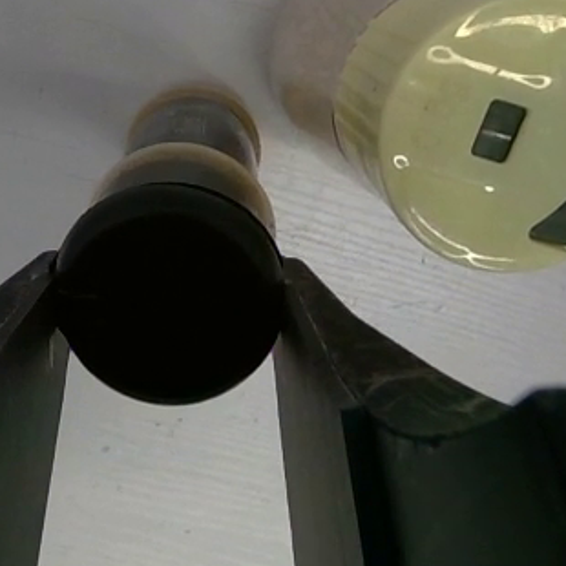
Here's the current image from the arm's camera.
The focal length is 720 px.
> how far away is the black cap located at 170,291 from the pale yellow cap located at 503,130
Estimated: 6 centimetres.
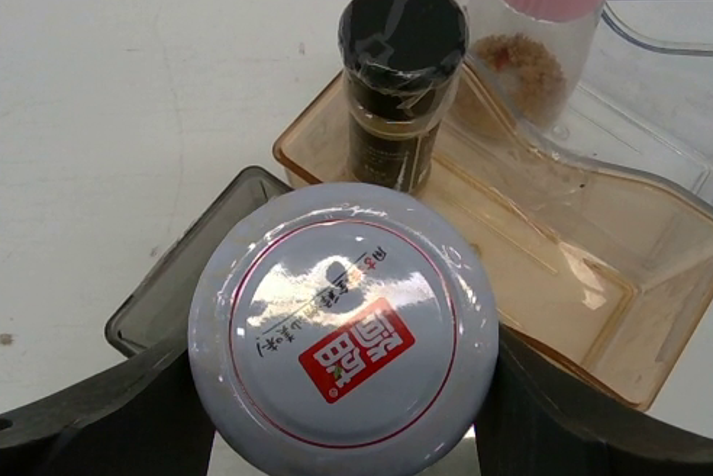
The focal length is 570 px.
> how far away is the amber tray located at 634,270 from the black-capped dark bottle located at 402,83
Estimated: 15 centimetres.
